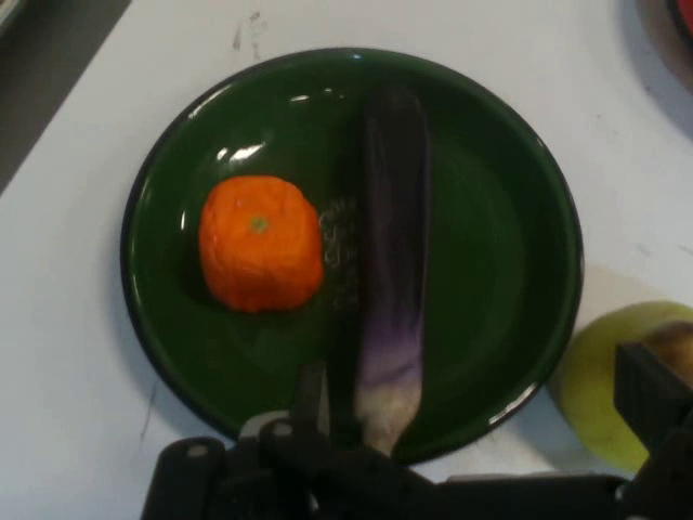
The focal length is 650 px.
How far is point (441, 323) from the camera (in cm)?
32.6
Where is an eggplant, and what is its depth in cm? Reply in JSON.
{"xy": [391, 248], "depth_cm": 30.7}
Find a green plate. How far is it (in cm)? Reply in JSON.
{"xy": [509, 271], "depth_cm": 33.5}
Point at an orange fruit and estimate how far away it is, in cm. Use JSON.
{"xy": [262, 244], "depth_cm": 29.1}
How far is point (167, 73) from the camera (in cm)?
39.0
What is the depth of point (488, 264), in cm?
33.9
